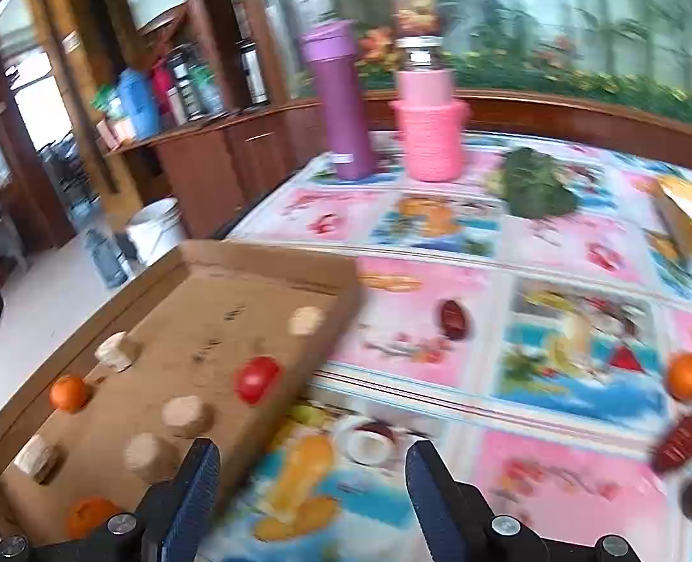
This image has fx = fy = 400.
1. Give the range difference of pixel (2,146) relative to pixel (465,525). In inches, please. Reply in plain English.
Subtracting the depth of pixel (465,525) from that of pixel (2,146) gives 91.0 inches.
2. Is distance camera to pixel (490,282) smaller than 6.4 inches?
No.
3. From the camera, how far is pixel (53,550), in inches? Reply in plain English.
From the look of it, pixel (53,550) is 2.0 inches from the camera.
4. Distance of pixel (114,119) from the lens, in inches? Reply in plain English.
Pixel (114,119) lies at roughly 62.8 inches from the camera.
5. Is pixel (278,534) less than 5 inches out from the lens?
No.
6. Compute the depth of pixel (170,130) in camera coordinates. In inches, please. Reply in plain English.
Seen from the camera, pixel (170,130) lies at a depth of 61.6 inches.
